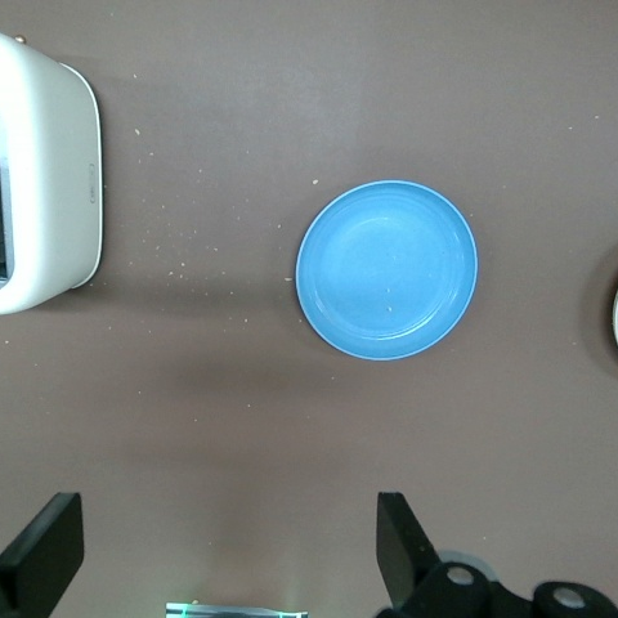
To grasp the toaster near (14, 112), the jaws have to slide left.
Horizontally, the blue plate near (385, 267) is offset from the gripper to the right.
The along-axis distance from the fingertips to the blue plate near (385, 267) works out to forty centimetres.
